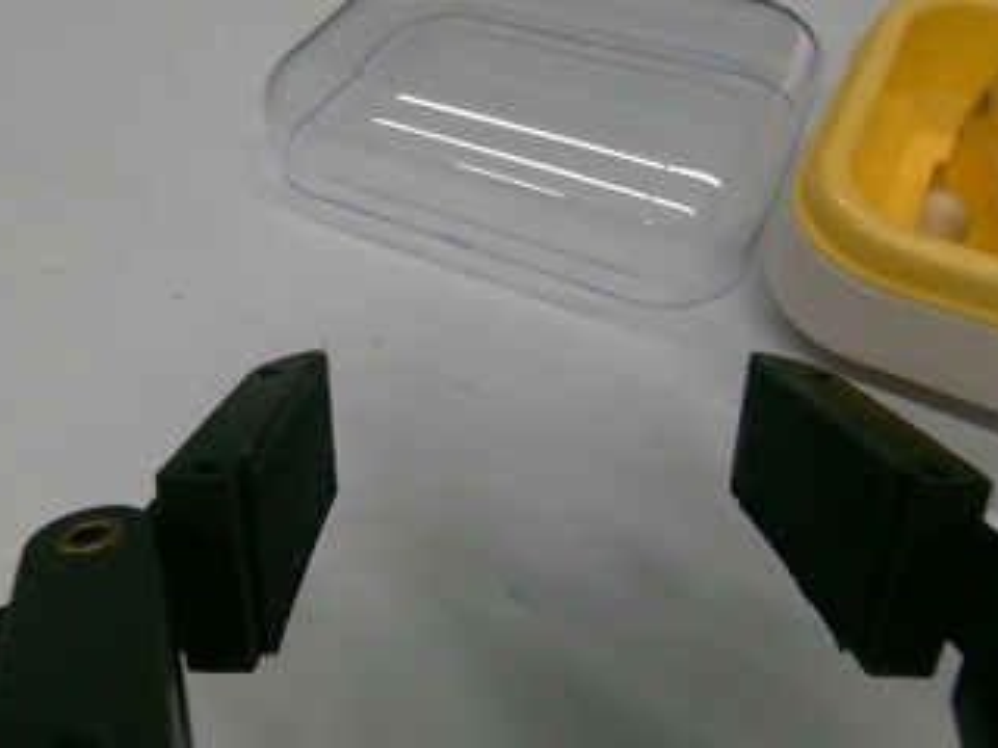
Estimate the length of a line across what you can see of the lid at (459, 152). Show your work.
Physical size ~ 14.0 cm
Opposite edges: (279, 152), (790, 152)
Apparent size = 790 - 279 = 511 px
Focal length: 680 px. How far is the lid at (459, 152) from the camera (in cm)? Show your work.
Distance from the camera = focal length * physical size / apparent size = 680 * 14.0 / 511 = 18.6 cm
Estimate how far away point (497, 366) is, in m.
0.146
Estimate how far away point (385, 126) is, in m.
0.195
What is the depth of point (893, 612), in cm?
6.9
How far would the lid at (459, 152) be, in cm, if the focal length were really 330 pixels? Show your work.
Distance from the camera = focal length * physical size / apparent size = 330 * 14.0 / 511 = 9.0 cm
